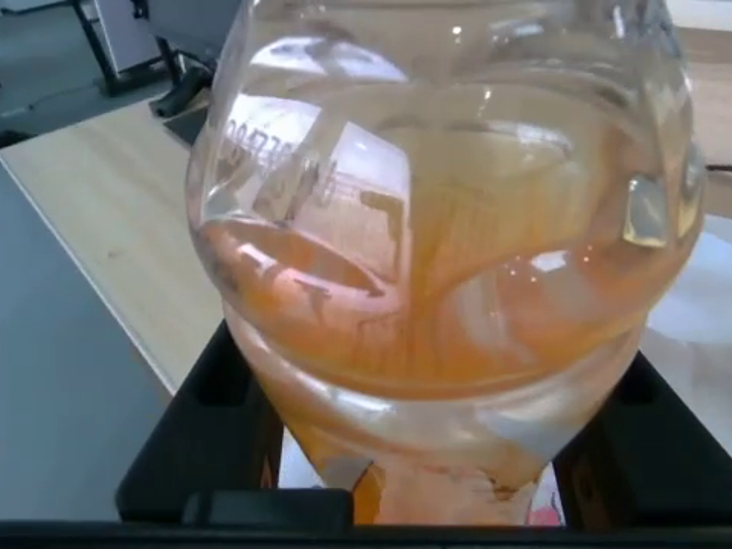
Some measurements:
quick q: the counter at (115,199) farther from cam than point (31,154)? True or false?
false
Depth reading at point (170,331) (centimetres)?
38.3 cm
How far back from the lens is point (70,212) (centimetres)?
55.7 cm
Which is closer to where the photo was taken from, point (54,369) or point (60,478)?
point (60,478)
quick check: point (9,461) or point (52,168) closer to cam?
point (52,168)
